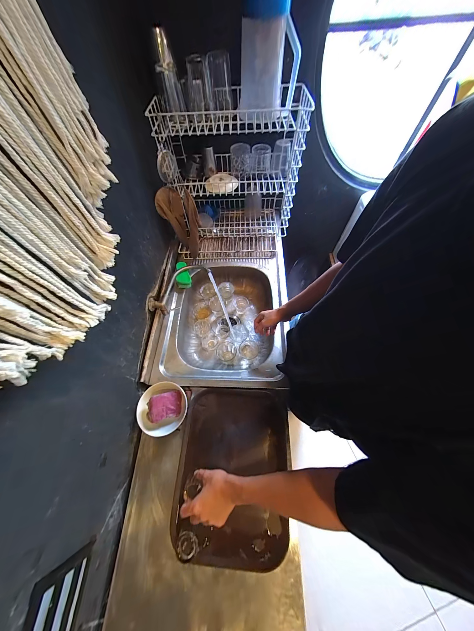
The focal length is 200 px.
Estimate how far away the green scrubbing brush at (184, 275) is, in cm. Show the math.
Opposite edges: (183, 261), (183, 289)
Real span parallel to the image plane ~ 11.5 cm
Apparent span = 289 - 261 = 28 px
Depth = focal length * real span / apparent span = 200 * 11.5 / 28 = 82.1 cm
